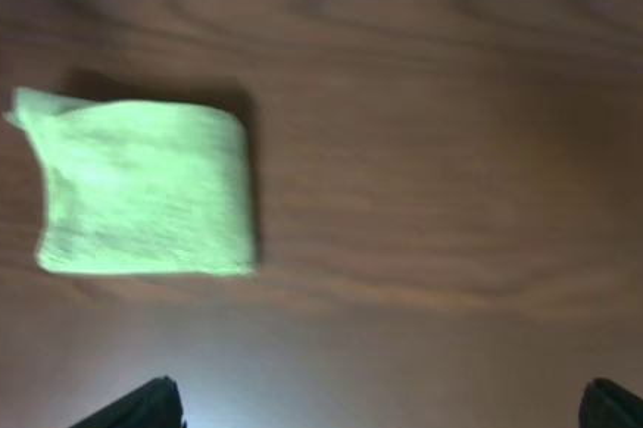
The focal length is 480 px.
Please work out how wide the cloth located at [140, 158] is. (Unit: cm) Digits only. 14.6
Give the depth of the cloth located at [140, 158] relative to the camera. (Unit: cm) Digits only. 33.0
